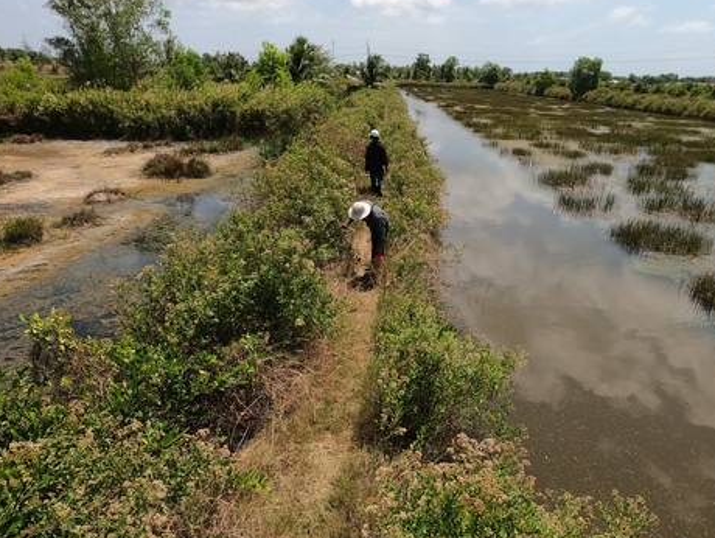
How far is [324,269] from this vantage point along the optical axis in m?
8.99

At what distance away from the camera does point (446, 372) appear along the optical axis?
196 inches

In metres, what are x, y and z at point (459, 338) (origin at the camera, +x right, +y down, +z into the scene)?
(1.70, 1.14, 7.64)

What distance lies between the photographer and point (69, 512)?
2834mm

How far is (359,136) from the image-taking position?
18250mm

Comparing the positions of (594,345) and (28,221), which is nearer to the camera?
(594,345)

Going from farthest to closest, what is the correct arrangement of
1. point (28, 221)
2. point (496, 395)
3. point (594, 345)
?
point (28, 221)
point (594, 345)
point (496, 395)

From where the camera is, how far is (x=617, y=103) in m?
51.5

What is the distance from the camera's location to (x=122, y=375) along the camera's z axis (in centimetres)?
484

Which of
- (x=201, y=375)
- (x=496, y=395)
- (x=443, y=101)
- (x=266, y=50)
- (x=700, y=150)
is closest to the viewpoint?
(x=201, y=375)

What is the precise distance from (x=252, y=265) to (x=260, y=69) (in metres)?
39.7

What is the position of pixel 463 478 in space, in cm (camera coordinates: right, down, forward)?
(72, 140, 307)

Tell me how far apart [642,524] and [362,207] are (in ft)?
20.4

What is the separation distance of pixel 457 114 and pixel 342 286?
3567 centimetres

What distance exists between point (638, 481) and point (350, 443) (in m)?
3.13

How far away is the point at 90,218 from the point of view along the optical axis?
13.3m

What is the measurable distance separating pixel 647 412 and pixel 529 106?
1999 inches

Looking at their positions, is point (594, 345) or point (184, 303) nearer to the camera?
point (184, 303)

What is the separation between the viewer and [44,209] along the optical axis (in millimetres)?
14672

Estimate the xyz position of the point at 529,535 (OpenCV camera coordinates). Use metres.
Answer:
(1.12, 1.73, 2.93)

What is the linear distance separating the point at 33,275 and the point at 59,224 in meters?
3.33

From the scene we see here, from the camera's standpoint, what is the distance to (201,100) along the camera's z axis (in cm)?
2619
